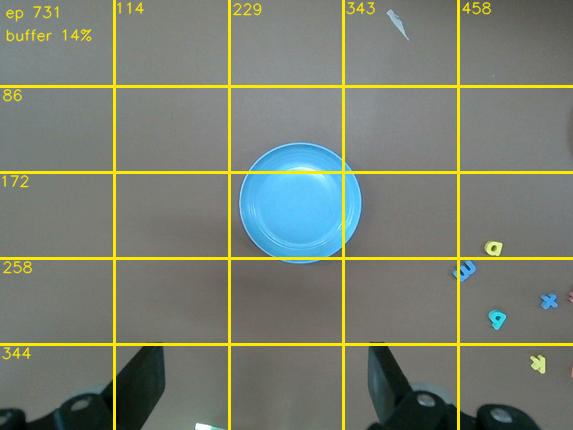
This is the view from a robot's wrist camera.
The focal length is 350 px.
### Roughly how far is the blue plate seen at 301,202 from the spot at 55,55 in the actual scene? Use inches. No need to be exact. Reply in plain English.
The real-world distance between the blue plate seen at 301,202 and the spot at 55,55 is approximately 18 inches.

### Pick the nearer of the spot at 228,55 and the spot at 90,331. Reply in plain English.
Between the spot at 228,55 and the spot at 90,331, the one that comes first in depth is the spot at 228,55.

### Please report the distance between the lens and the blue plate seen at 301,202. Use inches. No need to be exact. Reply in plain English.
The blue plate seen at 301,202 appears at a camera distance of 23 inches.

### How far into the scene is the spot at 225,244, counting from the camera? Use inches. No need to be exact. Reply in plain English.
Measured from the camera, the spot at 225,244 is 24 inches away.

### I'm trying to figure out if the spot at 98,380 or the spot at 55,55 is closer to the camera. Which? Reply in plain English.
Comparing the spot at 98,380 and the spot at 55,55, the smaller distance from the camera belongs to the spot at 55,55.

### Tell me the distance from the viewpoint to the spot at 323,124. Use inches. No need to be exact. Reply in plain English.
The range from the camera to the spot at 323,124 is 22 inches.

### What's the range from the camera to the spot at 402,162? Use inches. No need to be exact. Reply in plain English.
The spot at 402,162 is at a depth of 23 inches.

